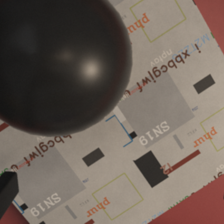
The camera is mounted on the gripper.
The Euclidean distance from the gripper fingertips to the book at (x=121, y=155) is 5 centimeters.
